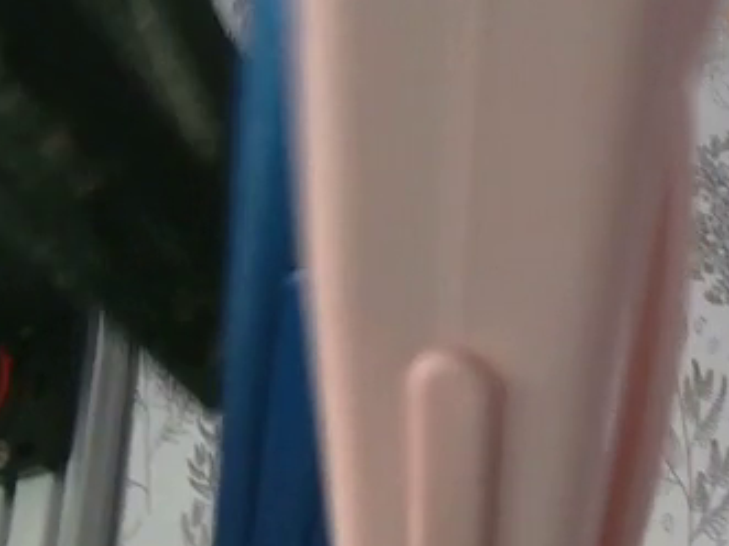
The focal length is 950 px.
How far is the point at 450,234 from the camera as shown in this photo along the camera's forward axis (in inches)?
1.56

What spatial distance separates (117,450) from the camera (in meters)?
0.463

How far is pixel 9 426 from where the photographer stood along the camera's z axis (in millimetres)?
479

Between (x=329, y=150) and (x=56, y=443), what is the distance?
1.491 ft

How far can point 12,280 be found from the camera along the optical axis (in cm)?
48.0

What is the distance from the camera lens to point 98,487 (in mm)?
454

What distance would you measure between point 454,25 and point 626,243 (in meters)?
0.012

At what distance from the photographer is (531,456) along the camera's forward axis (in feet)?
0.145

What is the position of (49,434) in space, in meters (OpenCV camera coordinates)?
(-0.147, 0.078, 0.466)

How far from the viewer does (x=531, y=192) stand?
0.127 ft

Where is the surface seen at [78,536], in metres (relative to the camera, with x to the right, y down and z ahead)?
(-0.128, 0.120, 0.440)

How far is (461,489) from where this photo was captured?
4.5 centimetres

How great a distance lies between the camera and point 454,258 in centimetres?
4.0

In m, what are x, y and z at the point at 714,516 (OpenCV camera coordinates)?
(0.122, 0.085, 0.312)

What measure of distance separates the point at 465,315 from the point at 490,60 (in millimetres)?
11

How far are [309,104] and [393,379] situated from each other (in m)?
0.013
